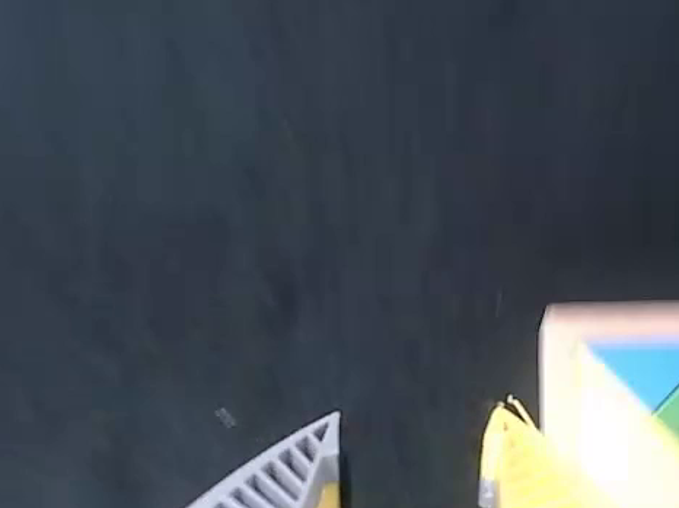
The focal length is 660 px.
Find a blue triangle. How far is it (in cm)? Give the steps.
Location: (652, 368)
Opposite edges: (652, 343), (653, 410)
Apparent size = sqrt((653 - 652)^2 + (410 - 343)^2) = 67 px
Real size: about 2.5 cm
Distance from the camera = focal length * real size / apparent size = 660 * 2.5 / 67 = 24.6 cm
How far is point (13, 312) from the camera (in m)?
0.260
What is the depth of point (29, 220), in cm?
26.1
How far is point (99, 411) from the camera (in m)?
0.257
